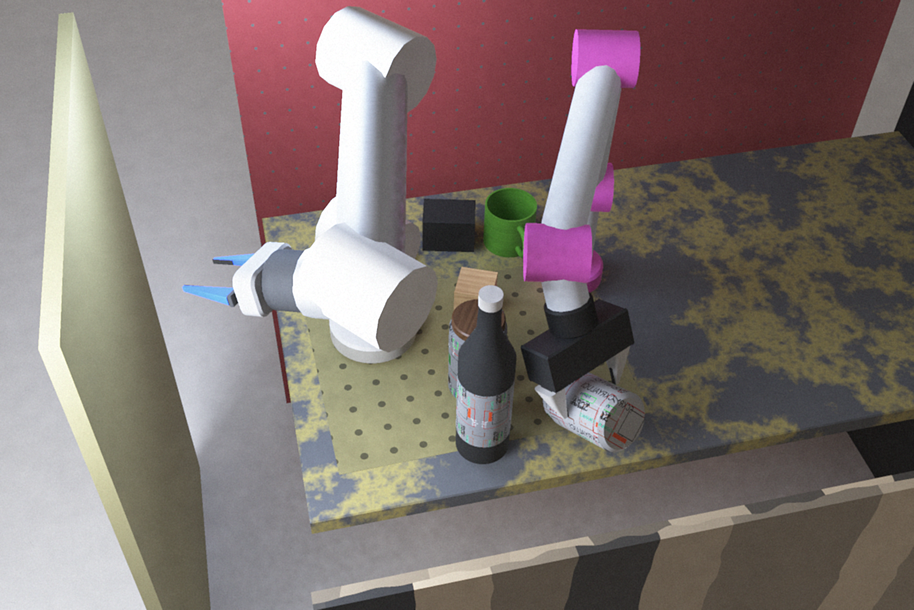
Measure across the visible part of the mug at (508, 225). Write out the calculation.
Real size: about 11.9 cm
Opposite edges: (507, 257), (511, 188)
Size in the image = sqrt((511 - 507)^2 + (257 - 188)^2) = 69 px
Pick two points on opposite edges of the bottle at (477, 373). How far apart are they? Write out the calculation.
Real size: about 7.3 cm
Opposite edges: (458, 373), (514, 375)
Size in the image = sqrt((514 - 458)^2 + (375 - 373)^2) = 56 px
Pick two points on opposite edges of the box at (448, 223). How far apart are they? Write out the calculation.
Real size: about 8.6 cm
Opposite edges: (447, 250), (449, 199)
Size in the image = sqrt((449 - 447)^2 + (250 - 199)^2) = 51 px
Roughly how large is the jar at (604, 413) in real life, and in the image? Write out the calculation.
Real size: about 11.3 cm
Opposite edges: (565, 392), (639, 432)
Size in the image = sqrt((639 - 565)^2 + (432 - 392)^2) = 84 px
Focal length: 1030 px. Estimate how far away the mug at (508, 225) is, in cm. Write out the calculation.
Distance from the camera = focal length * real size / size in the image = 1030 * 11.9 / 69 = 177.6 cm
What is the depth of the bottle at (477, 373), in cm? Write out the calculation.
Distance from the camera = focal length * real size / size in the image = 1030 * 7.3 / 56 = 134.3 cm
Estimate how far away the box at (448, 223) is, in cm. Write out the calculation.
Distance from the camera = focal length * real size / size in the image = 1030 * 8.6 / 51 = 173.7 cm
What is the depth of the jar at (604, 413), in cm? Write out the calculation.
Distance from the camera = focal length * real size / size in the image = 1030 * 11.3 / 84 = 138.6 cm
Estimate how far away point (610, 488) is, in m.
2.243
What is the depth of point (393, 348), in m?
1.101
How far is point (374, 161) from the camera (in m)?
1.150
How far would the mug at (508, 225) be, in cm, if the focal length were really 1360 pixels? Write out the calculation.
Distance from the camera = focal length * real size / size in the image = 1360 * 11.9 / 69 = 234.6 cm
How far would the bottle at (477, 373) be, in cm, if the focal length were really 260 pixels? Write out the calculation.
Distance from the camera = focal length * real size / size in the image = 260 * 7.3 / 56 = 33.9 cm
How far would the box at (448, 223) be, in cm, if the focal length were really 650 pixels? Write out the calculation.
Distance from the camera = focal length * real size / size in the image = 650 * 8.6 / 51 = 109.6 cm
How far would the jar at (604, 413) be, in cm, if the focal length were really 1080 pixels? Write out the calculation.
Distance from the camera = focal length * real size / size in the image = 1080 * 11.3 / 84 = 145.3 cm
